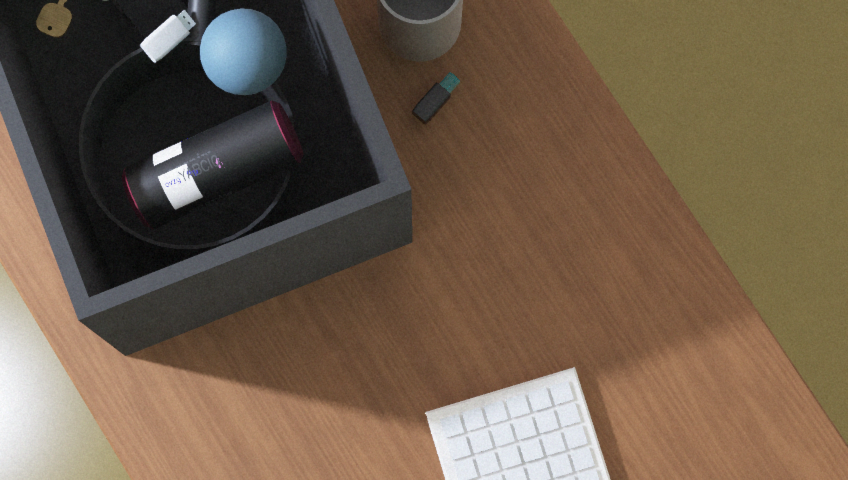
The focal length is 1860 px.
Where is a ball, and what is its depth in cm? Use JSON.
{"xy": [243, 51], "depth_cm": 140.9}
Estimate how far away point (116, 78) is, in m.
1.49
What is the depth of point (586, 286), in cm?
157.6
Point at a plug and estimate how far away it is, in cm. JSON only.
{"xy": [435, 98], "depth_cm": 159.0}
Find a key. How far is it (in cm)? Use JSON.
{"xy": [54, 19], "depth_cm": 161.0}
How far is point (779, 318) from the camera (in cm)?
237.6
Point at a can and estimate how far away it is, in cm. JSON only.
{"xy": [212, 165], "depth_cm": 141.9}
